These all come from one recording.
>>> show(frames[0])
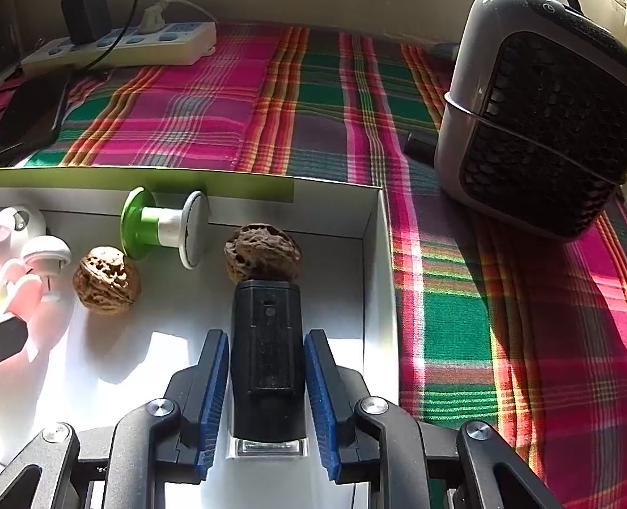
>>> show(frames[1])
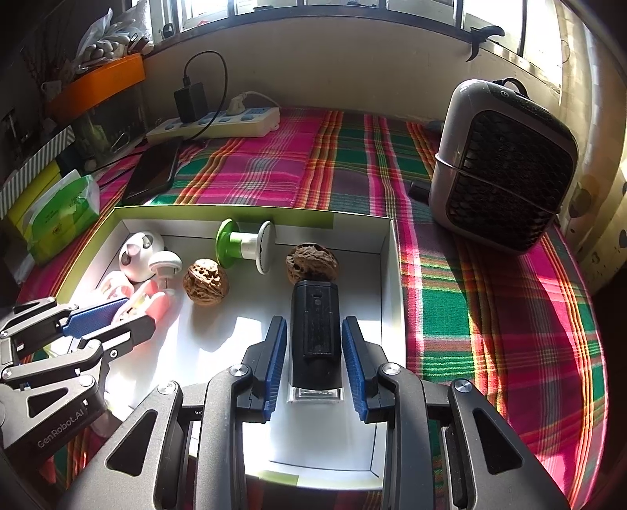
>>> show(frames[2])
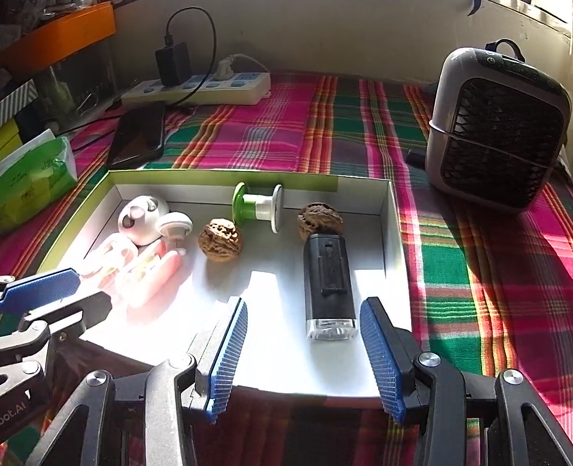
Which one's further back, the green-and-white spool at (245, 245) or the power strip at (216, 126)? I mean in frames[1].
The power strip

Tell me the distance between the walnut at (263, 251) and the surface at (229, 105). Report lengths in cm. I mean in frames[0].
16.0cm

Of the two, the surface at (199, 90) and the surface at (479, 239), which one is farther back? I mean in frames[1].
The surface at (199, 90)

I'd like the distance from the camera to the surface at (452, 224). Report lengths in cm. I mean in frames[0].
18.9cm

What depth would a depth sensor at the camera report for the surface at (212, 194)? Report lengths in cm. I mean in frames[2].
23.1cm

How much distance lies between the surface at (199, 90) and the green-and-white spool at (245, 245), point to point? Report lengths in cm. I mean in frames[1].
35.4cm

